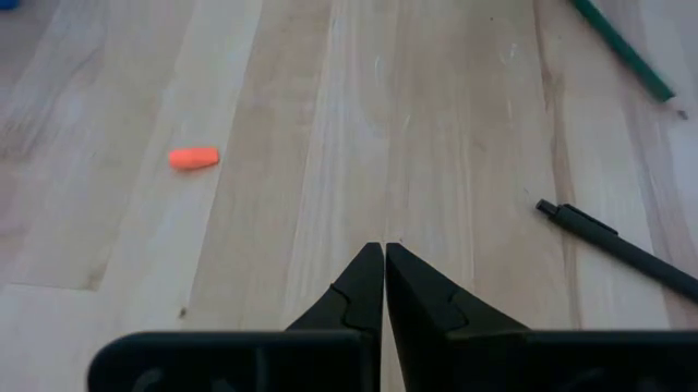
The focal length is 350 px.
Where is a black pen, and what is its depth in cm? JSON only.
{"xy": [622, 249], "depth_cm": 17.5}
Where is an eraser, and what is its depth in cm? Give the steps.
Pixel: (195, 158)
Edges: (168, 160), (219, 158)
Span in the image = √((219 − 168)² + (160 − 158)²) = 51 px
Actual span ≈ 2.7 cm
Depth = focal length × actual span / span in the image = 350 × 2.7 / 51 = 18.5 cm
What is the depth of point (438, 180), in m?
0.196
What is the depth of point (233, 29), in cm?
23.5
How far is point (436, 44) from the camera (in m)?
0.230
